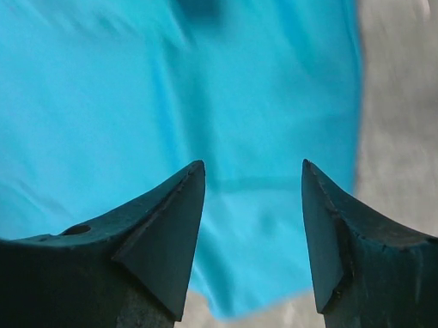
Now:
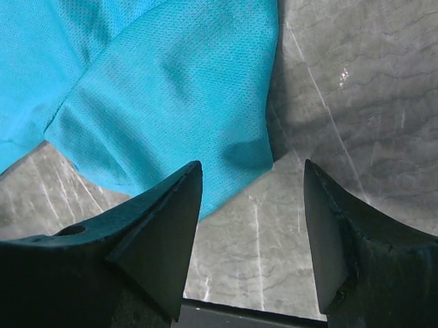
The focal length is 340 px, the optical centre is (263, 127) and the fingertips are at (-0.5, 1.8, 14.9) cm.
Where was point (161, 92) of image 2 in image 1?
[251, 227]
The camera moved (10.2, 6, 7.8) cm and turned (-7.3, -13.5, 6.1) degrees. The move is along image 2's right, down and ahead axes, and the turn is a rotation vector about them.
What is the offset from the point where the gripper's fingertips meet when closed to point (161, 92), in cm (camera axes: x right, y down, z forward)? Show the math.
Match in image 1: (251, 227)
Lens distortion: small
Corrected for the turn = (251, 227) rotated by (7.3, 13.5, -6.1) degrees = (340, 179)
Shift in x = 340 - 161 = 179 px
Pixels from centre = 340 - 263 = 77 px
Depth = (focal length × move right - pixels from centre × move ahead) / shift = (340 × 10.2 - 77 × 7.8) / 179 = (3468 - 600.6) / 179 = 2867.4 / 179 = 16.0 cm
Right of the camera = (x - centre x) × depth / focal length = (161 - 263) × 16.0 / 340 = -4.8 cm
Down from the camera = (y - centre y) × depth / focal length = (92 - 127) × 16.0 / 340 = -1.6 cm
From the fingertips = (right, down, depth) - fingertips = (-4.8, -1.6, 16.0) - (-0.5, 1.8, 14.9) = (-4.3, -3.4, 1.1) cm
Would closing now pinch that exact spot? no
